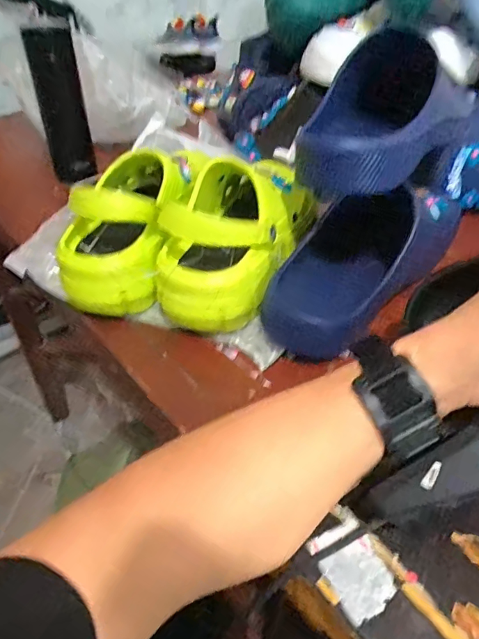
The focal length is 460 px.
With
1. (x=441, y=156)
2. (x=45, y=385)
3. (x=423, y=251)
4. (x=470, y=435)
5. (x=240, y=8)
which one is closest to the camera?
(x=470, y=435)

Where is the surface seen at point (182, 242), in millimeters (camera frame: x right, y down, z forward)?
(-54, -74, 446)

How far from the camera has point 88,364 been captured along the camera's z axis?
1392mm

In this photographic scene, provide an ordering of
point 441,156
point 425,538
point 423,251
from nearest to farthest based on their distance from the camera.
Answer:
point 425,538, point 423,251, point 441,156

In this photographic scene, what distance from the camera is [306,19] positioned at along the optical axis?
66.2cm

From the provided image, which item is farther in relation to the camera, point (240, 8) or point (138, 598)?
point (240, 8)

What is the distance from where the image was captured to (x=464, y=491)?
0.809 ft

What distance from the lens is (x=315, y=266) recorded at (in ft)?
1.431

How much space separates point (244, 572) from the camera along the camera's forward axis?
0.271m

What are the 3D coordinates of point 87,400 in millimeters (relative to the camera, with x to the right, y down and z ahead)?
(-468, 250, 1431)

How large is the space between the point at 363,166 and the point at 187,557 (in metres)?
0.329

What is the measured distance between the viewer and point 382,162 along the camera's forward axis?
399 millimetres

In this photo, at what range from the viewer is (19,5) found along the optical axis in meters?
1.426

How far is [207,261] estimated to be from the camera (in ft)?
1.423

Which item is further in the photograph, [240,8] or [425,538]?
[240,8]

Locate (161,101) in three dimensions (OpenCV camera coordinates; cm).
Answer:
(-14.4, -39.9, 85.3)

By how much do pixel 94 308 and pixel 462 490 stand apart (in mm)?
332

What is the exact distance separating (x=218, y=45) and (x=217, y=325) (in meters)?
1.817

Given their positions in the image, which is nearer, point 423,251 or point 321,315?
point 321,315

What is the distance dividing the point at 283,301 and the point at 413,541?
8.48 inches

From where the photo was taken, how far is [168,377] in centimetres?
39.9

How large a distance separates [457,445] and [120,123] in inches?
28.71

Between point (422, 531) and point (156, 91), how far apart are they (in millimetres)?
850
